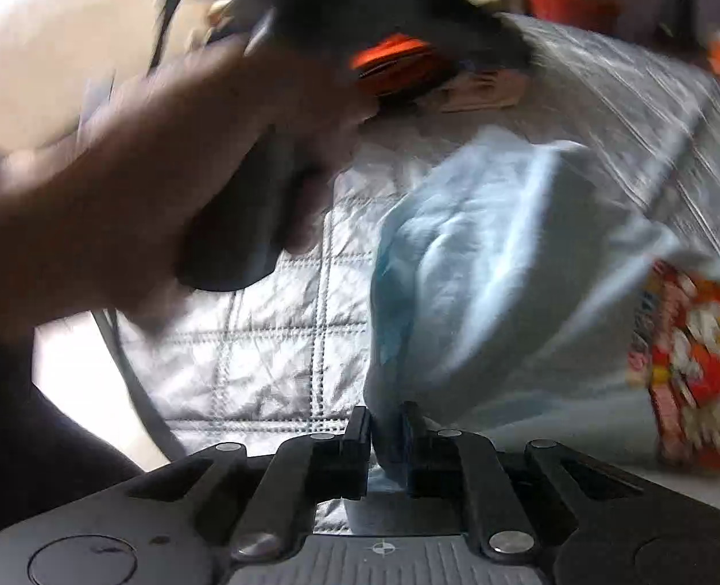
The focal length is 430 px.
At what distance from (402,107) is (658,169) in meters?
0.229

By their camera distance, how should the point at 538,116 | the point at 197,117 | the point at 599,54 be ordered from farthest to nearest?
the point at 599,54, the point at 538,116, the point at 197,117

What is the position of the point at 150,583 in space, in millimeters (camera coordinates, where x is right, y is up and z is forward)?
(-29, -38, 42)

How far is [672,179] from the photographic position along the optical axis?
9.84 inches

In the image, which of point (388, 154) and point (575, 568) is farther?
point (388, 154)

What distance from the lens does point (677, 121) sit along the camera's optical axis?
0.300 m

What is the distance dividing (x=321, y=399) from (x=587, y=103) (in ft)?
1.173

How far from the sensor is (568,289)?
0.604ft

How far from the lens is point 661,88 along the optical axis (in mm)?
345

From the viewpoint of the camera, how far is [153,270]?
0.116 metres

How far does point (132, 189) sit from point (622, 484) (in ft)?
0.442

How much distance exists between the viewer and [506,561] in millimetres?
49

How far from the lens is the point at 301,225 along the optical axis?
14.4 cm

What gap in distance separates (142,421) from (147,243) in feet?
0.451

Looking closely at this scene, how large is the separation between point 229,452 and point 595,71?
506mm

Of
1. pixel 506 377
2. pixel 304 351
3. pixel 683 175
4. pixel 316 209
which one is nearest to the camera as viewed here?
pixel 316 209

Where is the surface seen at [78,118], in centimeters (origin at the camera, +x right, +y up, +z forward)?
(-152.6, 96.1, 180.6)

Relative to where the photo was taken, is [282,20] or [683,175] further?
[683,175]

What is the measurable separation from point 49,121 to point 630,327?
2.552 meters

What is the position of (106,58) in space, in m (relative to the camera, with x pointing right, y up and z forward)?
(-1.357, 1.259, 1.731)

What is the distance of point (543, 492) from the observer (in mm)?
68

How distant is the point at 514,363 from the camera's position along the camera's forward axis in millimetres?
171

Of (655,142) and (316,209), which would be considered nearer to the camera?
(316,209)
